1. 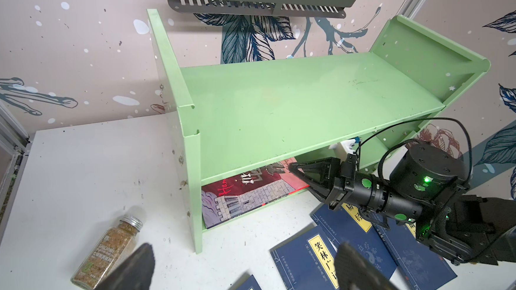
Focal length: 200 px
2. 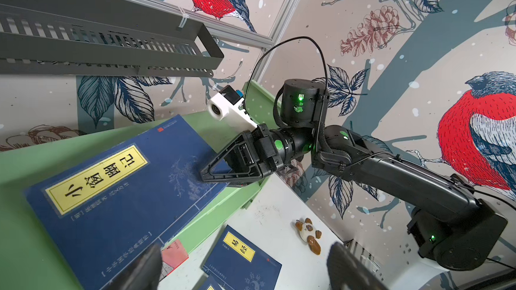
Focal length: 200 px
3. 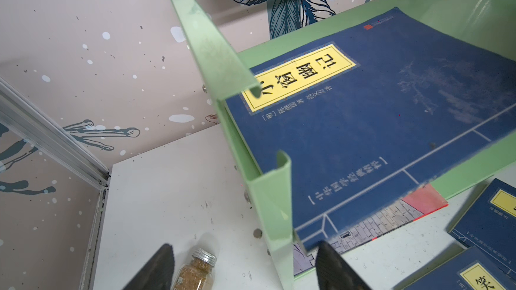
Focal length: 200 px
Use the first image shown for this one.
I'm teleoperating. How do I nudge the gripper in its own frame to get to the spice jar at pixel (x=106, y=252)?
9.2 inches to the left, 9.0 inches down, 6.4 inches forward

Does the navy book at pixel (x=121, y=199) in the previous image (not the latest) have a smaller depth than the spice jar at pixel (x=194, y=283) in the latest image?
yes

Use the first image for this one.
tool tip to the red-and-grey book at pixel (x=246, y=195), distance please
10.5 inches

